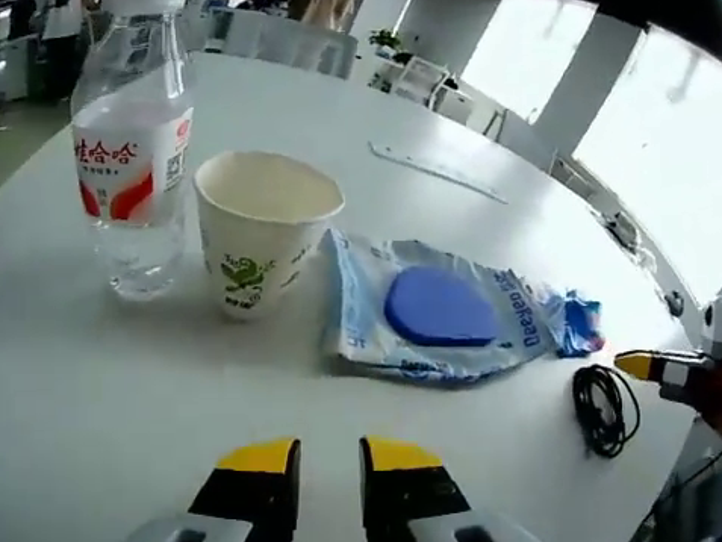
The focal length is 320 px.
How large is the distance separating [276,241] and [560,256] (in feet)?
1.786

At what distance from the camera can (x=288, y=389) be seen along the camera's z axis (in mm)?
162

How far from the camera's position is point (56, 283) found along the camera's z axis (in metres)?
0.137

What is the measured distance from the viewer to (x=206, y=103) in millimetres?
402

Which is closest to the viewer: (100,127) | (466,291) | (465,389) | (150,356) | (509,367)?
(100,127)

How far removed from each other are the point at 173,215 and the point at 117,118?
0.062 metres

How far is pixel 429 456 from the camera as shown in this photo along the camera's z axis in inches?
3.45

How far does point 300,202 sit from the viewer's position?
0.582 feet

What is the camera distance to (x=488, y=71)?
3.429 meters

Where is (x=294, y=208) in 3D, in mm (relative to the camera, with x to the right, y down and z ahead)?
(-38, -37, 179)

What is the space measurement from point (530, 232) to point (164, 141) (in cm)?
55.0

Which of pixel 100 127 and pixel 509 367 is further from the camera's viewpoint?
pixel 509 367

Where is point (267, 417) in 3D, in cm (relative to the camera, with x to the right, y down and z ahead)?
(-4.7, 7.4, 14.6)

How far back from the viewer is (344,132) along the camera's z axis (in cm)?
47.6

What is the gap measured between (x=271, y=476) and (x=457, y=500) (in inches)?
2.07

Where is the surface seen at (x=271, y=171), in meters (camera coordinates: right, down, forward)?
(-0.050, -0.057, 0.171)

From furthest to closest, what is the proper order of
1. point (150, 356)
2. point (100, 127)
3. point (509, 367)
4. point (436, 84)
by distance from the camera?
point (436, 84) → point (509, 367) → point (150, 356) → point (100, 127)

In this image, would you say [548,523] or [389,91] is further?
[389,91]

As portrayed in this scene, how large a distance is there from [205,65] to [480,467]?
869mm

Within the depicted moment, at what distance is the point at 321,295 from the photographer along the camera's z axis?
21.9cm

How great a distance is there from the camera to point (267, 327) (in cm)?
18.4

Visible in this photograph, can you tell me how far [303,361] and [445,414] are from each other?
9.9 centimetres

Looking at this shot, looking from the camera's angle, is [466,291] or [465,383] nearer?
[465,383]
